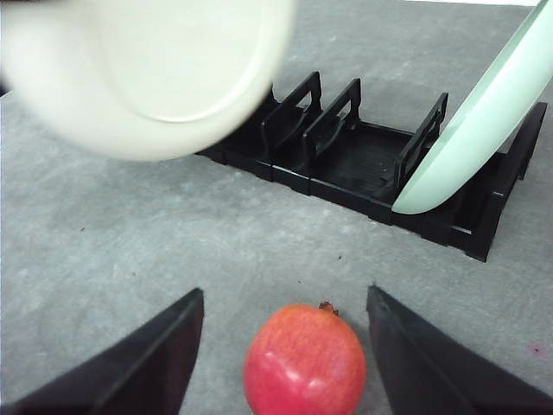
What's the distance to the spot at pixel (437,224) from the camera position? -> ~32.8cm
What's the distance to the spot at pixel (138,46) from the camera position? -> ~26.3cm
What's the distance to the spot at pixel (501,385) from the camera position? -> ~7.2cm
